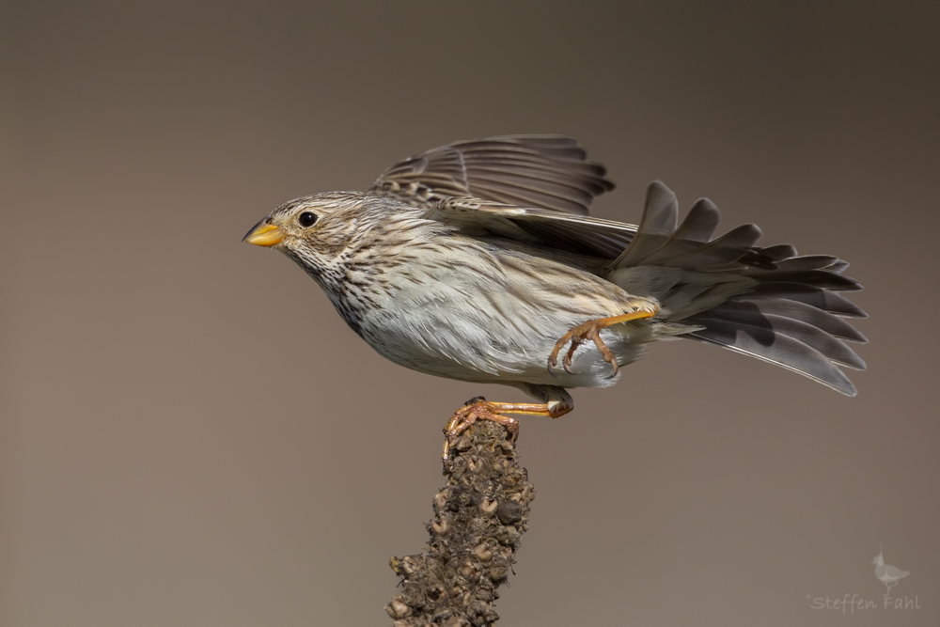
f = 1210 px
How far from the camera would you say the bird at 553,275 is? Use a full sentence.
Looking through the camera, the bird at 553,275 is about 338 mm away.

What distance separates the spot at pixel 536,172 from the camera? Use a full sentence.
The camera depth at the spot at pixel 536,172 is 432 mm.

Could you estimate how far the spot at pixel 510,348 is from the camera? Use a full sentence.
The spot at pixel 510,348 appears at a camera distance of 333 mm.

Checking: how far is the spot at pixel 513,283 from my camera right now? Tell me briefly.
The depth of the spot at pixel 513,283 is 335 mm.

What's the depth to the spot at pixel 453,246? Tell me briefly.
The depth of the spot at pixel 453,246 is 338 mm.

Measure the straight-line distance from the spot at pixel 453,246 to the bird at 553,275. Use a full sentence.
Measured point to point, the spot at pixel 453,246 and the bird at 553,275 are 29 mm apart.

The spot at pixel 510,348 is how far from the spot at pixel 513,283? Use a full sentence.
The segment joining the spot at pixel 513,283 and the spot at pixel 510,348 has a length of 18 mm.

